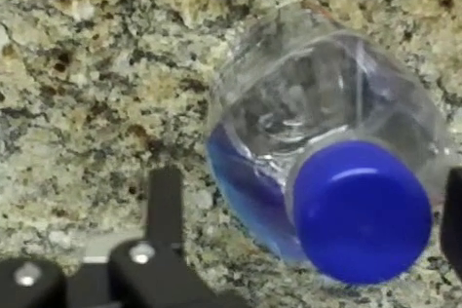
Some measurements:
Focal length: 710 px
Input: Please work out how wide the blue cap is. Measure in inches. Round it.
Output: 1in, roughly.
